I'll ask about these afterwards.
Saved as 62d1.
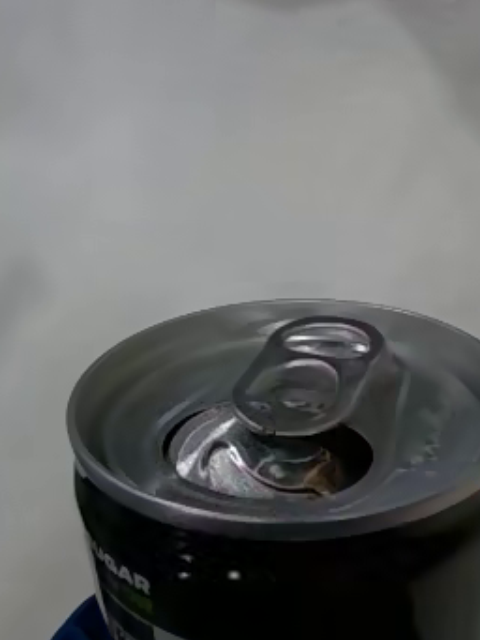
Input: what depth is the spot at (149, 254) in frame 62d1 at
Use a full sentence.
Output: The camera sees the spot at (149, 254) in frame 62d1 at a depth of 383mm.
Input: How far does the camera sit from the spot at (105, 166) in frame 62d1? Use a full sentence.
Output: The depth at the spot at (105, 166) in frame 62d1 is 427mm.
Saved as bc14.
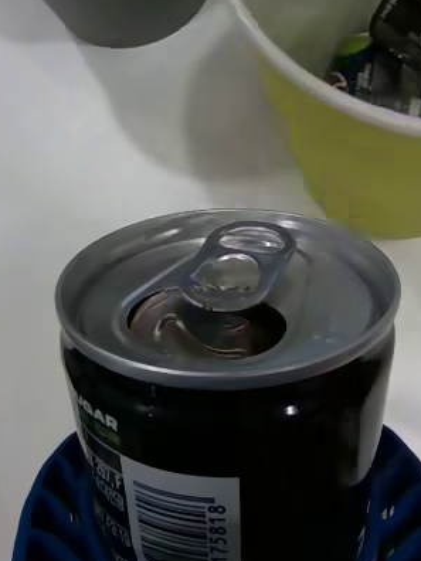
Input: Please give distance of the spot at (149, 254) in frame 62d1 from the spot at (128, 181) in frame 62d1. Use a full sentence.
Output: The Euclidean distance from the spot at (149, 254) in frame 62d1 to the spot at (128, 181) in frame 62d1 measures 55mm.
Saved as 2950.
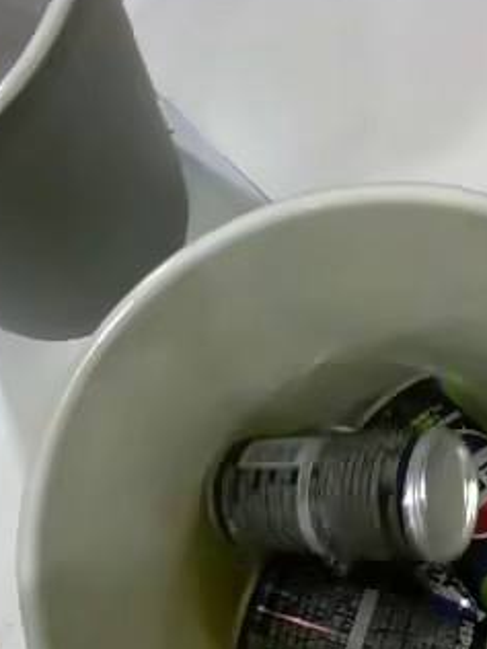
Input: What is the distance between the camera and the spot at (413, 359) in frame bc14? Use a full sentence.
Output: The distance from the camera to the spot at (413, 359) in frame bc14 is 385mm.
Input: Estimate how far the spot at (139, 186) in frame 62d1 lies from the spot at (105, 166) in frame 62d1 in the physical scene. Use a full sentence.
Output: The direct distance between the spot at (105, 166) in frame 62d1 and the spot at (139, 186) in frame 62d1 works out to 32mm.
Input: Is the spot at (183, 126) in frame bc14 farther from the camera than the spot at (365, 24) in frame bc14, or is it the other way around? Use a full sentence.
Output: Out of the spot at (183, 126) in frame bc14 and the spot at (365, 24) in frame bc14, the one further from the camera is the spot at (183, 126) in frame bc14.
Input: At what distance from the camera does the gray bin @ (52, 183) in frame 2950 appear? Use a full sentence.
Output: The gray bin @ (52, 183) in frame 2950 is at a depth of 324mm.
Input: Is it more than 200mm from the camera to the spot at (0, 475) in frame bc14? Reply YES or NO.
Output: YES.
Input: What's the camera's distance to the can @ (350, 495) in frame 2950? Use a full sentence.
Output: The depth of the can @ (350, 495) in frame 2950 is 294mm.
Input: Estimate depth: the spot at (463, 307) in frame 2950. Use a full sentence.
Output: The camera sees the spot at (463, 307) in frame 2950 at a depth of 293mm.
